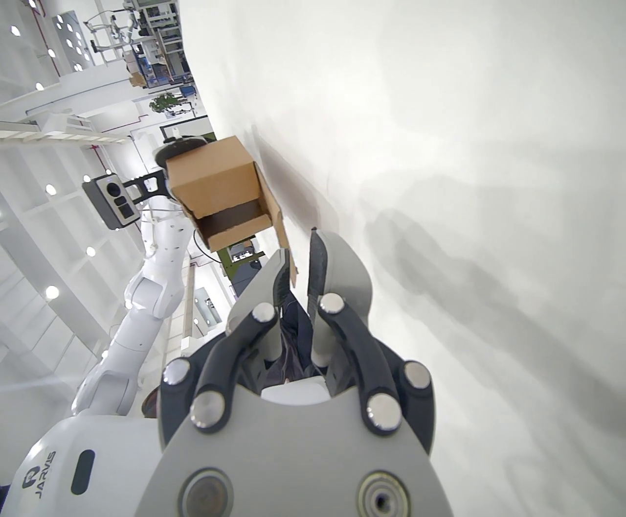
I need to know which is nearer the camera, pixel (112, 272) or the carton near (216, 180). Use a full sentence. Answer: Looking at pixel (112, 272) and the carton near (216, 180), the camera sits closer to the carton near (216, 180).
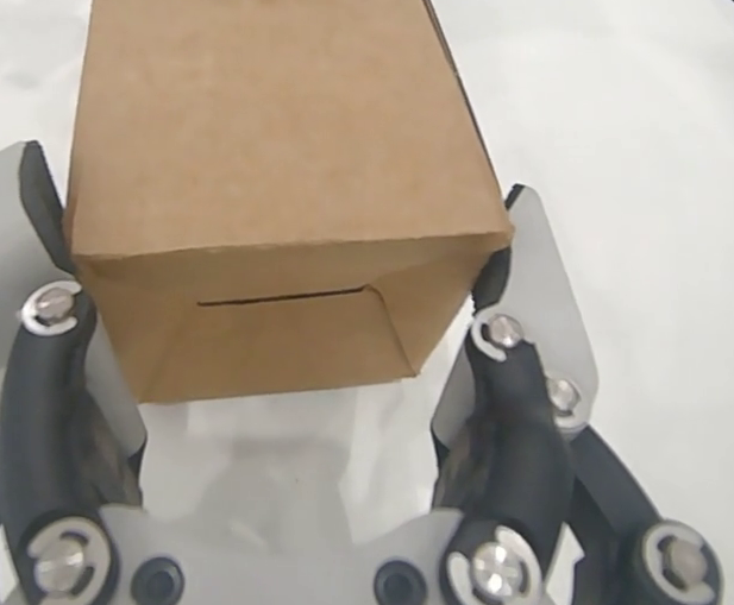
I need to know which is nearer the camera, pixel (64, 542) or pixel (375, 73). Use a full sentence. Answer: Looking at pixel (64, 542) and pixel (375, 73), the camera sits closer to pixel (64, 542).
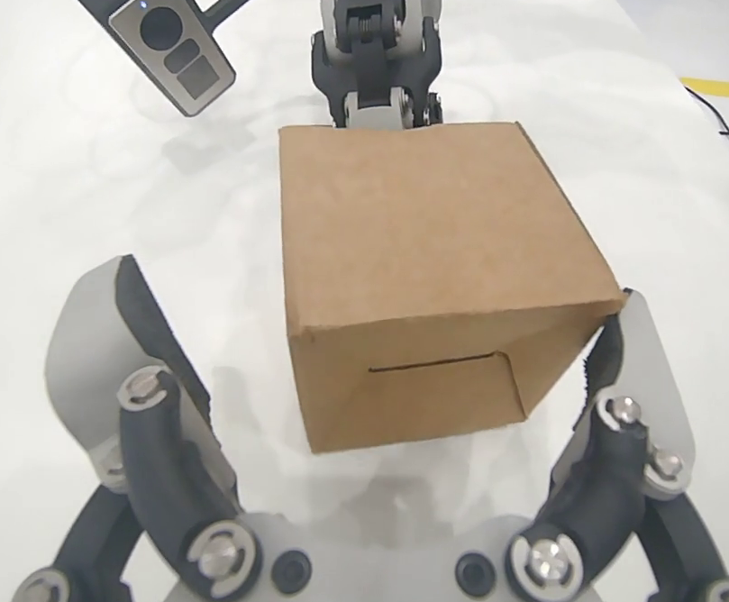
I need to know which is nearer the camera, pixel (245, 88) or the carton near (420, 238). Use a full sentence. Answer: Looking at pixel (245, 88) and the carton near (420, 238), the camera sits closer to the carton near (420, 238).
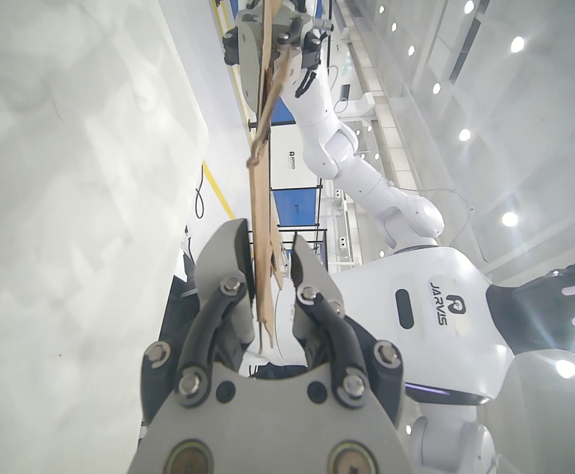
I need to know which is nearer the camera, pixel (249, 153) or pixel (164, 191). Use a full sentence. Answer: Looking at pixel (249, 153) and pixel (164, 191), the camera sits closer to pixel (164, 191).
